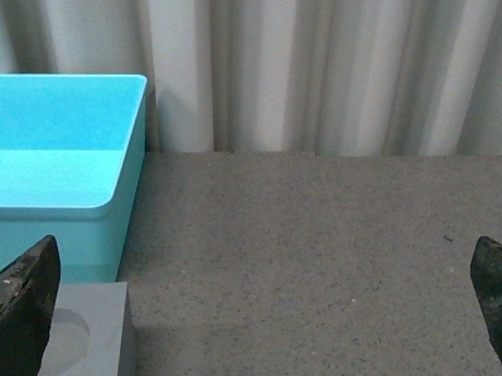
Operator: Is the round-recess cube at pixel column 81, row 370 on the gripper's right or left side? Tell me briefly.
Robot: My answer: left.
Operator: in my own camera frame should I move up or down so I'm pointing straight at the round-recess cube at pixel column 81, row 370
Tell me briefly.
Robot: Down, in the image.
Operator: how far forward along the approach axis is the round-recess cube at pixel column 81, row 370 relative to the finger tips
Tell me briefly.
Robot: Still 10.1cm.
